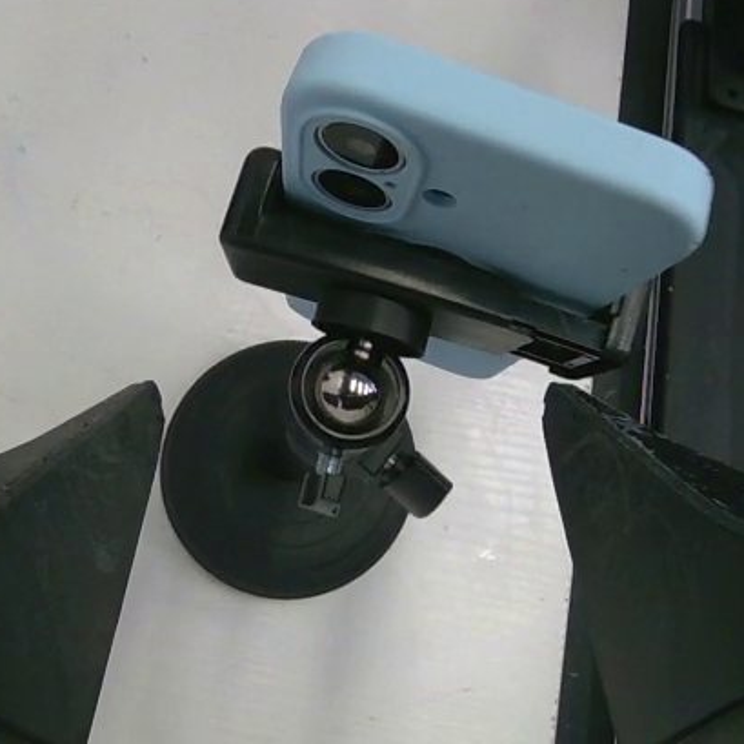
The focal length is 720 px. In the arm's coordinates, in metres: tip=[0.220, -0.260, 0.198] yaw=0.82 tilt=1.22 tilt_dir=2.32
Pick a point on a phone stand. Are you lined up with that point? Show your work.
Phone stand: pixel (259, 524)
Spot straight below the gripper: (344, 408)
Gap right in the image ≈ -0.010 m
Gap up in the image ≈ -0.016 m
Image right, in the arm's axes = (cos(yaw), sin(yaw)) = (cos(0.82), sin(0.82)) = (0.682, 0.731)
Image up, in the arm's axes = (-sin(yaw), cos(yaw)) = (-0.731, 0.682)
Move = gap right * image right + gap up * image up = -0.010 * (0.682, 0.731) + (-0.016) * (-0.731, 0.682) = (0.005, -0.018) m
Goal = tip + move = (0.220, -0.260) + (0.005, -0.018) = (0.225, -0.278) m
Length of the move = sqrt(0.005^2 + (-0.018)^2) = 0.019 m
Lined up (within 0.02 m)? 0.019 < 0.02, so yes
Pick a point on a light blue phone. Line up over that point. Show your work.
Light blue phone: pixel (437, 153)
Spot straight below the gripper: (344, 408)
Gap right in the image ≈ 0.006 m
Gap up in the image ≈ 0.032 m
Image right, in the arm's axes = (cos(yaw), sin(yaw)) = (cos(0.82), sin(0.82)) = (0.682, 0.731)
Image up, in the arm's axes = (-sin(yaw), cos(yaw)) = (-0.731, 0.682)
Move = gap right * image right + gap up * image up = 0.006 * (0.682, 0.731) + 0.032 * (-0.731, 0.682) = (-0.019, 0.026) m
Goal = tip + move = (0.220, -0.260) + (-0.019, 0.026) = (0.201, -0.234) m
Length of the move = sqrt((-0.019)^2 + 0.026^2) = 0.032 m
Already lined up (within 0.02 m)? 0.032 >= 0.02, so no
